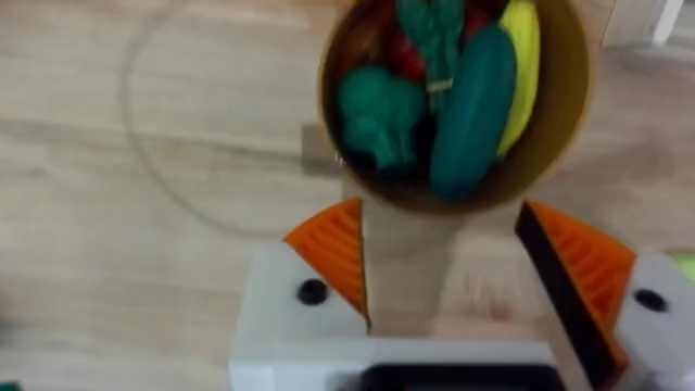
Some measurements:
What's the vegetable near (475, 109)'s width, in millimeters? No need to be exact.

30 mm.

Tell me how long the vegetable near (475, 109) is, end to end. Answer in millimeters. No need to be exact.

87 mm.

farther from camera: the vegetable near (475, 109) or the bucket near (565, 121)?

The bucket.

